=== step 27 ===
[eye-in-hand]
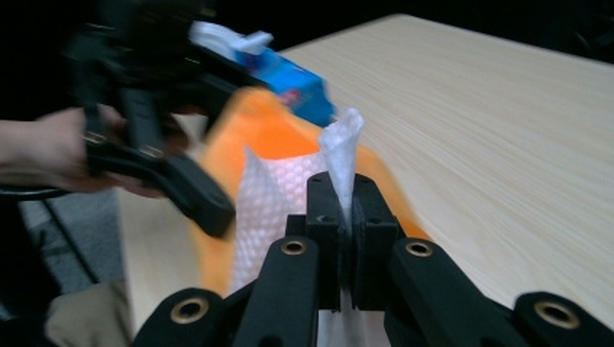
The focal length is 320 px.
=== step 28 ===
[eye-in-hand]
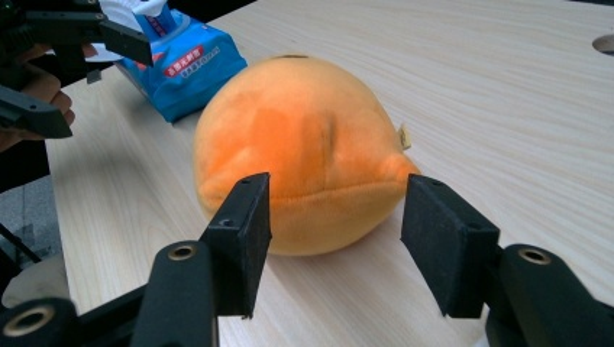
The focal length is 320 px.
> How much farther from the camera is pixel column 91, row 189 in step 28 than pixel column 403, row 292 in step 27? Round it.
25 centimetres
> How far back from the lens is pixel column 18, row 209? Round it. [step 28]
137 centimetres
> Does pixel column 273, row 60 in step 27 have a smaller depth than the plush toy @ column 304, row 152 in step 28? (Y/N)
N
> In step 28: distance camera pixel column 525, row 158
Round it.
23 centimetres
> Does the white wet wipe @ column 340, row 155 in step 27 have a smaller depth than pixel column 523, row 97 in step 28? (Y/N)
Y
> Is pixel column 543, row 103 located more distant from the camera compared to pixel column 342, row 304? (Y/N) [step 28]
Y
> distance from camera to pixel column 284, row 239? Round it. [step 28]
16 centimetres
